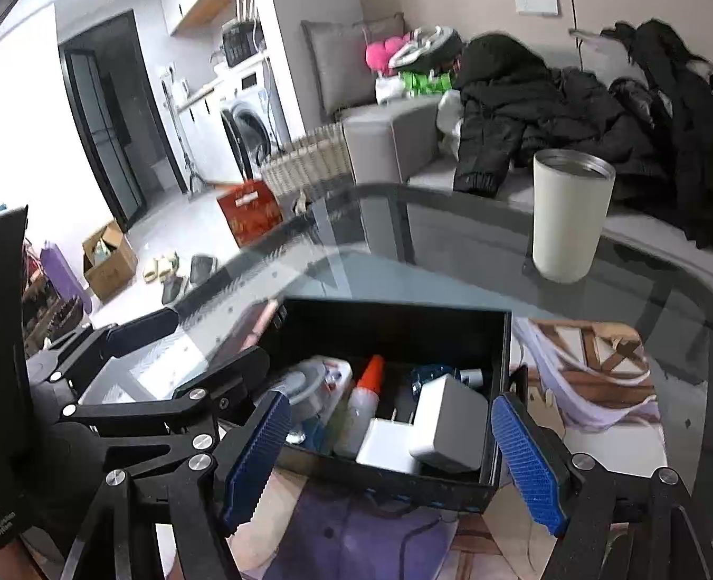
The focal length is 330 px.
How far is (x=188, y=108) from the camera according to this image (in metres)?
2.09

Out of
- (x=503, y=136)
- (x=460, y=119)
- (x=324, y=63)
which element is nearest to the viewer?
(x=503, y=136)

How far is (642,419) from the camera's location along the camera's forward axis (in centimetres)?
16.2

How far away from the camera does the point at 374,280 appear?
1.248ft

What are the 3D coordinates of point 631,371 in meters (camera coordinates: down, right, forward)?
(0.066, 0.234, 0.195)

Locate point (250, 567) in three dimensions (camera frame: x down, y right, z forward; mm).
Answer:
(191, -83, 157)

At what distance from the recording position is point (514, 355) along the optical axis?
24.5cm

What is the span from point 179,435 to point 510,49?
1122 millimetres

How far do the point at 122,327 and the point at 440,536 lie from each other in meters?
0.24

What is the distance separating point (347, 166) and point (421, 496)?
1.11m

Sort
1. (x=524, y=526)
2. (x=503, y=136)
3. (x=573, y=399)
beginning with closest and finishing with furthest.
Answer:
1. (x=524, y=526)
2. (x=573, y=399)
3. (x=503, y=136)

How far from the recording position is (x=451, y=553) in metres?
0.14

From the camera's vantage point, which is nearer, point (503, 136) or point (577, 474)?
point (577, 474)

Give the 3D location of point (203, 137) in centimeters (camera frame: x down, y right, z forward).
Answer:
(-124.5, -126.3, 220.7)

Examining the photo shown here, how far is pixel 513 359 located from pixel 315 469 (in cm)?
18.0

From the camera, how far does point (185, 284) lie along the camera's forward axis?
1353 millimetres

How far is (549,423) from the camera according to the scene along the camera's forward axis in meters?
0.19

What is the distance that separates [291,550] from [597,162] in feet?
1.40

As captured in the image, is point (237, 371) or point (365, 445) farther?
point (365, 445)

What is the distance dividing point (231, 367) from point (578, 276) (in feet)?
1.09

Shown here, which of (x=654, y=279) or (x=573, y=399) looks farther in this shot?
(x=654, y=279)

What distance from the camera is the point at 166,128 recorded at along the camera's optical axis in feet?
7.57

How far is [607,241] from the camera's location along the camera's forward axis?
337 mm
